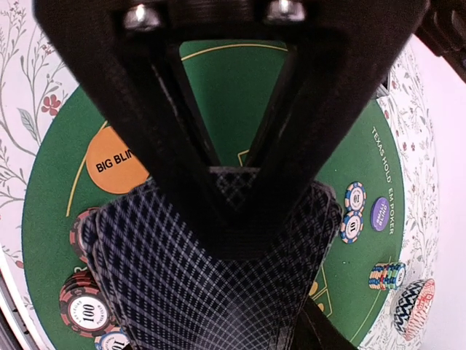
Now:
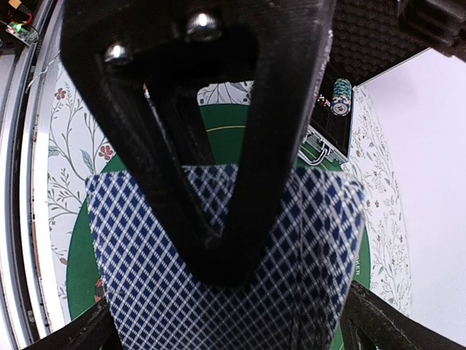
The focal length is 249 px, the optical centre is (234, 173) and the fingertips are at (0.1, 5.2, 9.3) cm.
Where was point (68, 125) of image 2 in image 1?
[1, 79]
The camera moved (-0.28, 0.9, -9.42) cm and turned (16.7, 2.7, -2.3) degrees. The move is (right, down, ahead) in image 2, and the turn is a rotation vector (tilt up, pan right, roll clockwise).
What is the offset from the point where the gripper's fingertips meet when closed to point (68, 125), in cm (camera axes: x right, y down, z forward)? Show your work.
Same point in image 1: (1, 79)
Lens distortion: too large to triangulate
Estimated depth ≈ 22.3 cm
Right of the camera ≈ -17.9 cm
Down from the camera ≈ -5.1 cm
From the fingertips = (right, down, depth) − fingertips = (-17.9, -5.1, 22.3) − (0.1, 5.2, 9.3) = (-18.0, -10.3, 13.0) cm
Would closing now pinch that exact spot? no
